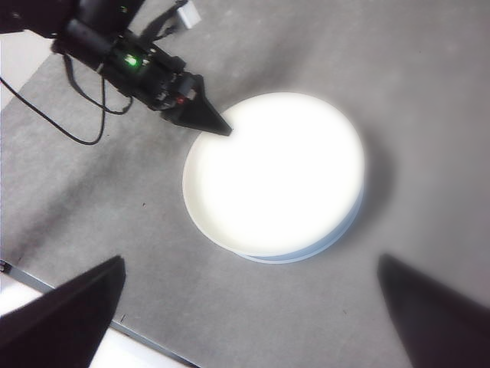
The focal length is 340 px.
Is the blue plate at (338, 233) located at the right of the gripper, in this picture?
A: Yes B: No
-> A
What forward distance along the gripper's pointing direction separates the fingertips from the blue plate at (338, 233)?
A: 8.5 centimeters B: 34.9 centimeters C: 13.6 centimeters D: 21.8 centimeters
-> D
